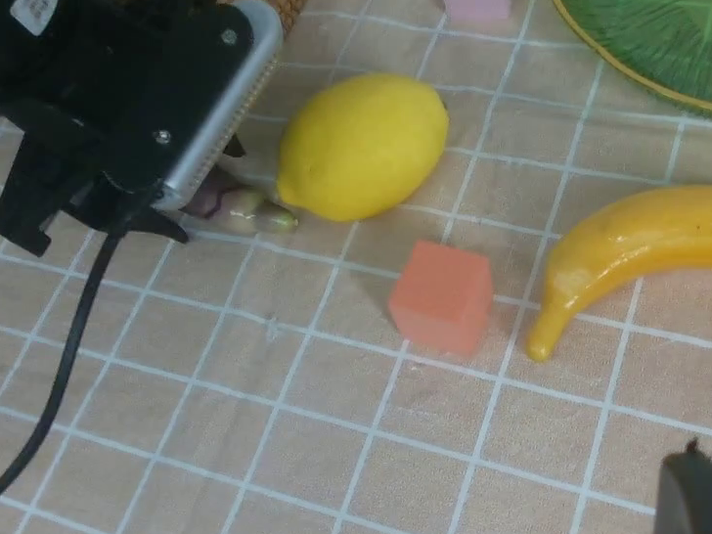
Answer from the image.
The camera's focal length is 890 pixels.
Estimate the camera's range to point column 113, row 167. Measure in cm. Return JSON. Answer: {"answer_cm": 33.3}
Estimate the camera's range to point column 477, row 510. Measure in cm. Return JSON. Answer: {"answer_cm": 37.0}
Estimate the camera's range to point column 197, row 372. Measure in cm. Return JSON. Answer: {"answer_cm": 43.7}
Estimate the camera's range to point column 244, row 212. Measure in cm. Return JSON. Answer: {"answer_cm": 45.1}
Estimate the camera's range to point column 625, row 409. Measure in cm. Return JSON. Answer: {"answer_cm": 37.6}
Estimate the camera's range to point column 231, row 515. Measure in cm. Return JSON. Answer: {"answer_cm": 39.6}
